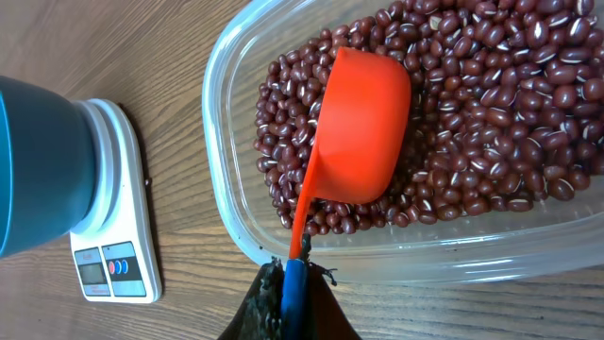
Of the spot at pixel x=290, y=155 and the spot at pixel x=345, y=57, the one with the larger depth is the spot at pixel x=290, y=155.
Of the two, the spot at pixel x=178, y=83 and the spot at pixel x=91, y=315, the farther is the spot at pixel x=91, y=315.
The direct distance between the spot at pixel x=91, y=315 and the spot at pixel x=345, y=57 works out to 46.4 cm.
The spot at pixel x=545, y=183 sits 10.2 cm from the camera.
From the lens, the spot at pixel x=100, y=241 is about 32.4 cm away.
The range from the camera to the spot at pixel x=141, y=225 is 29.0 cm.
